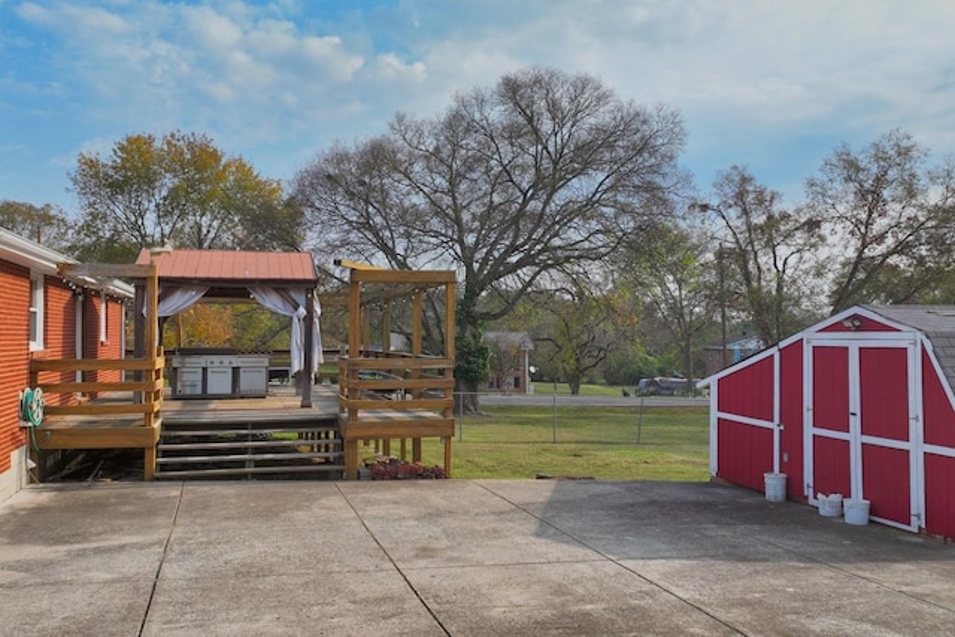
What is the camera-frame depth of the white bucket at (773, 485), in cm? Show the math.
Edges: (775, 472), (775, 502)
Real span across the view ~ 34.2 cm
Span in the image = 502 - 472 = 30 px
Focal length ~ 790 px
Depth = focal length * real span / span in the image = 790 * 34.2 / 30 = 900.6 cm
